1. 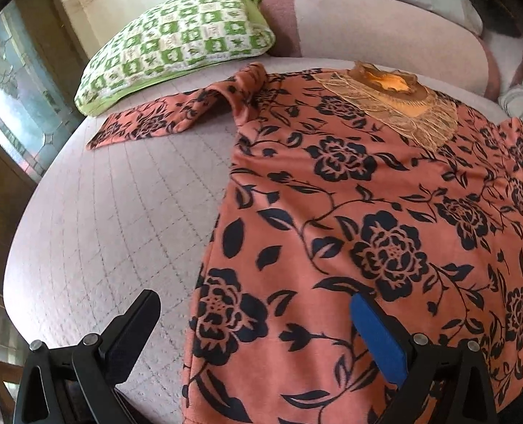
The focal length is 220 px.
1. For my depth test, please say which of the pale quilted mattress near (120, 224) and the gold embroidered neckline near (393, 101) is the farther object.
gold embroidered neckline
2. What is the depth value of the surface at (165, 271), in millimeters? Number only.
168
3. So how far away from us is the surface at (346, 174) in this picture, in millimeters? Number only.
196
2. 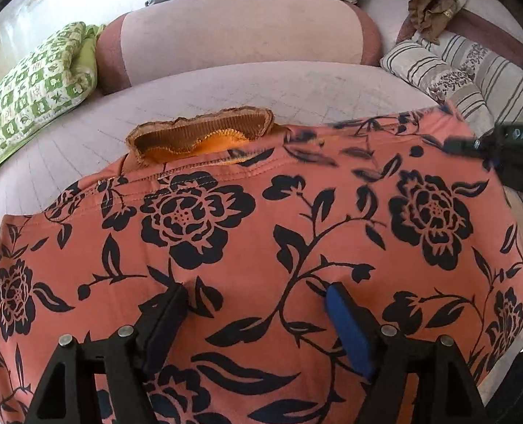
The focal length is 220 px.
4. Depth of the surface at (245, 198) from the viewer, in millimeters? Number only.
137
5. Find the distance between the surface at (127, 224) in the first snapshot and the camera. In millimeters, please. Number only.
202
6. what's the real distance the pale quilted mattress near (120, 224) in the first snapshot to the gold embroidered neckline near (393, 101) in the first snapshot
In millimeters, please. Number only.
417
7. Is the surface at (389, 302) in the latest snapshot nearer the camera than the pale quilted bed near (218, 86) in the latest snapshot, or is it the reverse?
surface at (389, 302) in the latest snapshot
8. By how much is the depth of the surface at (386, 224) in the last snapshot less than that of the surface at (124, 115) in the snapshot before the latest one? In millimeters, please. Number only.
240
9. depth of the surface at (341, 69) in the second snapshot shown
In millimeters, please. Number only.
382
